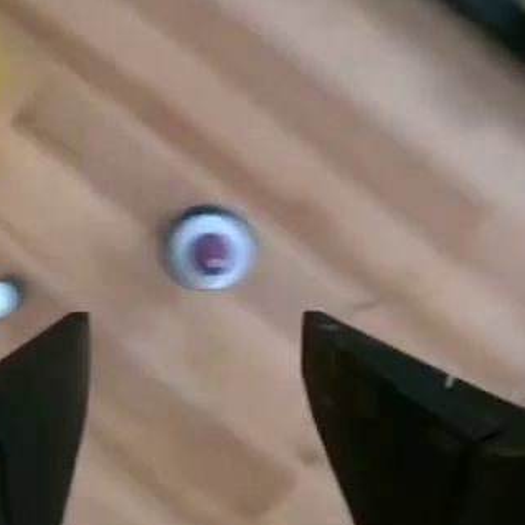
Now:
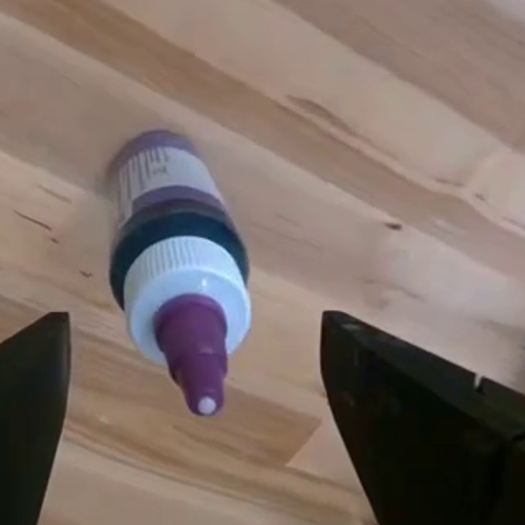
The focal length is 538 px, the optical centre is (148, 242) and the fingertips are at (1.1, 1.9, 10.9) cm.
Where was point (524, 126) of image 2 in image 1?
[453, 247]
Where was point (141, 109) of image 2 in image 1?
[196, 186]
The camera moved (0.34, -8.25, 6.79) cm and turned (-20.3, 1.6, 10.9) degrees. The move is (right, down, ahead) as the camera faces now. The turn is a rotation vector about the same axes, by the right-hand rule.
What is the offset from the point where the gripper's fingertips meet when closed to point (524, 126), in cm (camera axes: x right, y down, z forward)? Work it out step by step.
In image 1: (453, 247)
Lens distortion: small
Without the rotation = (453, 247) rotated by (20.3, -1.6, -10.9) degrees = (434, -11)
Disparity in y = -11 - 126 = -137 px
Pixels from centre = -11 - 242 = -253 px
Depth = (focal length × move down - pixels from centre × move ahead) / disparity = (538 × (-8.25) - (-253) × 6.79) / (-137) = (-4438.5 - (-1717.87)) / (-137) = -2720.63 / (-137) = 19.9 cm
Right of the camera ≈ 14.1 cm
Down from the camera ≈ -4.4 cm
Offset = (right, down, depth) - fingertips = (14.1, -4.4, 19.9) - (1.1, 1.9, 10.9) = (13.0, -6.3, 9.0) cm
Would the fingertips close on that exact spot? no
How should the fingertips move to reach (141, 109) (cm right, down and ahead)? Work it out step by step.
In image 1: (196, 186)
Lens distortion: small
Without the rotation = (196, 186) rotated by (20.3, -1.6, -10.9) degrees = (153, -30)
Disparity in y = -30 - 109 = -139 px
Pixels from centre = -30 - 242 = -272 px
Depth = (focal length × move down - pixels from centre × move ahead) / disparity = (538 × (-8.25) - (-272) × 6.79) / (-139) = (-4438.5 - (-1846.88)) / (-139) = -2591.62 / (-139) = 18.6 cm
Right of the camera = (x - centre x) × depth / focal length = (141 - 148) × 18.6 / 538 = -0.2 cm
Down from the camera = (y - centre y) × depth / focal length = (109 - 242) × 18.6 / 538 = -4.6 cm
Offset = (right, down, depth) - fingertips = (-0.2, -4.6, 18.6) - (1.1, 1.9, 10.9) = (-1.3, -6.5, 7.7) cm
Would the fingertips close on that exact spot? no
